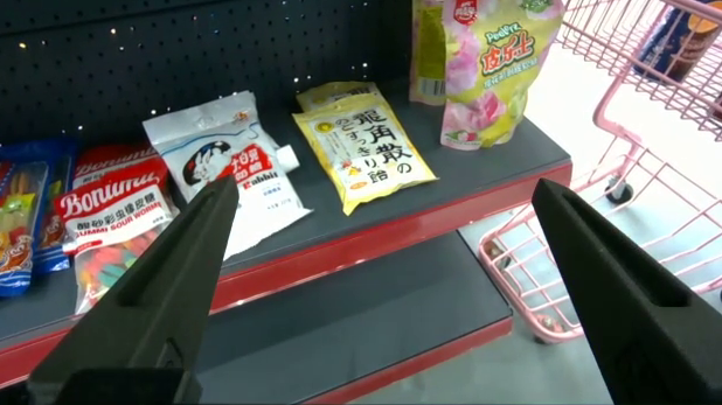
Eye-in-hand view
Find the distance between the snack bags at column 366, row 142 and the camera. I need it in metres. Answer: About 0.512 m.
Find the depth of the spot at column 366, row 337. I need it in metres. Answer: About 0.756 m.
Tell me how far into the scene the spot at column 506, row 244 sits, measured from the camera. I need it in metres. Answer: About 0.993 m.
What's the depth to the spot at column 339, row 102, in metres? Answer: About 0.578 m.
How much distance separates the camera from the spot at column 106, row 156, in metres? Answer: About 0.526 m.
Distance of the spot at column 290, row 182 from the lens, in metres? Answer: About 0.495 m.
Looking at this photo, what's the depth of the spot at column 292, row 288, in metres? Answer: About 0.824 m.
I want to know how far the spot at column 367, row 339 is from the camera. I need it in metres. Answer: About 0.754 m.
